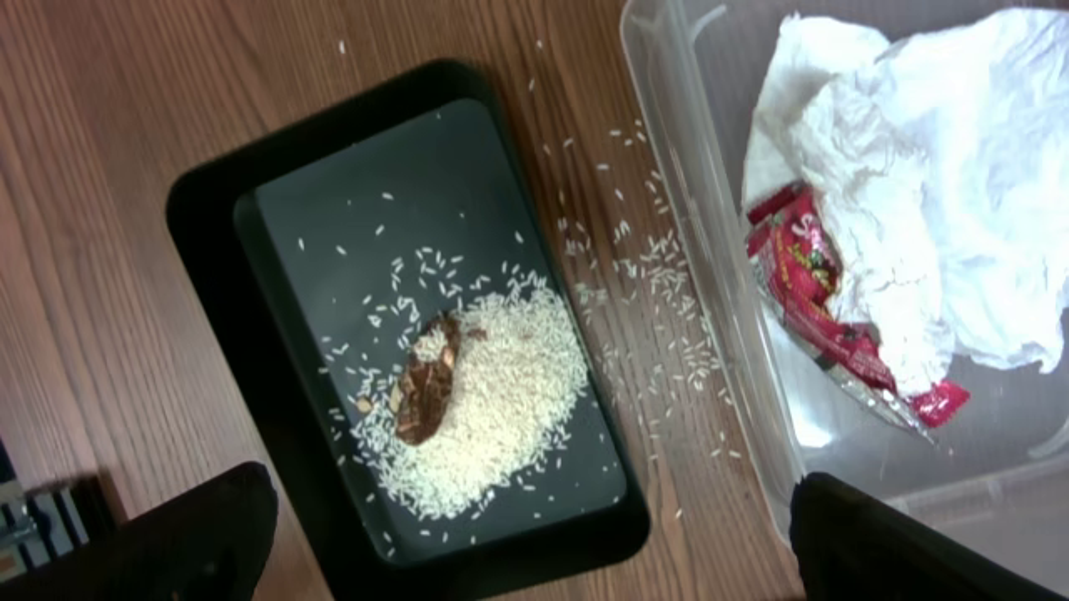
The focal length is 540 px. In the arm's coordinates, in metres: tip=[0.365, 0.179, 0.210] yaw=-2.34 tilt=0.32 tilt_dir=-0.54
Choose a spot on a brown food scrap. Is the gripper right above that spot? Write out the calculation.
Brown food scrap: pixel (428, 376)
Spot straight below the gripper: (565, 310)
Offset right in the picture ≈ -0.073 m
Offset up in the picture ≈ -0.035 m
Picture right, in the arm's axes = (cos(yaw), sin(yaw)) = (cos(-2.34), sin(-2.34)) = (-0.696, -0.718)
Picture up, in the arm's axes = (-sin(yaw), cos(yaw)) = (0.718, -0.696)
Move = offset right * picture right + offset up * picture up = -0.073 * (-0.696, -0.718) + (-0.035) * (0.718, -0.696) = (0.026, 0.077) m
Goal = tip + move = (0.365, 0.179) + (0.026, 0.077) = (0.391, 0.256) m
Distance to move = sqrt(0.026^2 + 0.077^2) = 0.081 m
Lined up (within 0.02 m)? 0.081 >= 0.02, so no
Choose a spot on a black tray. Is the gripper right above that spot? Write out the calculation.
Black tray: pixel (410, 142)
Spot straight below the gripper: (565, 310)
Offset right in the picture ≈ -0.086 m
Offset up in the picture ≈ 0.091 m
Picture right, in the arm's axes = (cos(yaw), sin(yaw)) = (cos(-2.34), sin(-2.34)) = (-0.696, -0.718)
Picture up, in the arm's axes = (-sin(yaw), cos(yaw)) = (0.718, -0.696)
Move = offset right * picture right + offset up * picture up = -0.086 * (-0.696, -0.718) + 0.091 * (0.718, -0.696) = (0.125, -0.002) m
Goal = tip + move = (0.365, 0.179) + (0.125, -0.002) = (0.490, 0.177) m
Distance to move = sqrt(0.125^2 + (-0.002)^2) = 0.125 m
Lined up (within 0.02 m)? 0.125 >= 0.02, so no
